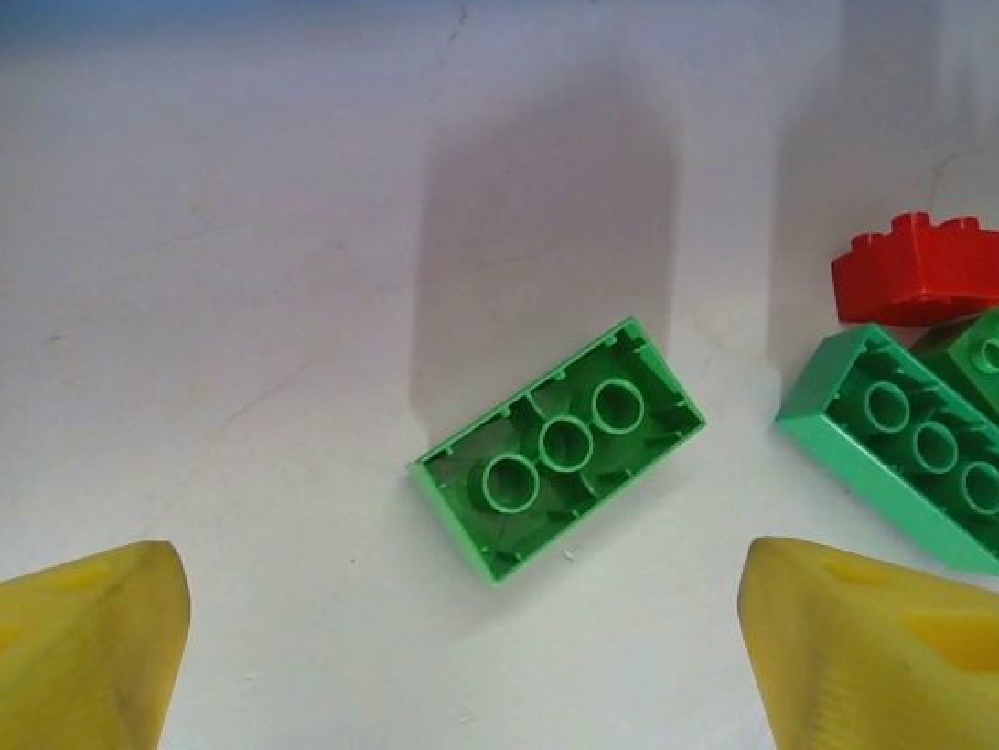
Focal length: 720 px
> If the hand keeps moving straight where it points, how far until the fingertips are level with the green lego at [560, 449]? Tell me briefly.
Something like 7.1 cm.
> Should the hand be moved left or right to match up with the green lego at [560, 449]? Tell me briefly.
The green lego at [560, 449]? right.
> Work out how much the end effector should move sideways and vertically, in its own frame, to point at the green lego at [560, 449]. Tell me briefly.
The gripper should go 2.4 cm right and 3.2 cm down.
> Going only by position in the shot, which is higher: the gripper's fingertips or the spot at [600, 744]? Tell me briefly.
In the shot, the gripper's fingertips appear higher than the spot at [600, 744].
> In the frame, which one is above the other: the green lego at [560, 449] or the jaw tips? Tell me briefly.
The green lego at [560, 449] appears above the jaw tips in the frame.
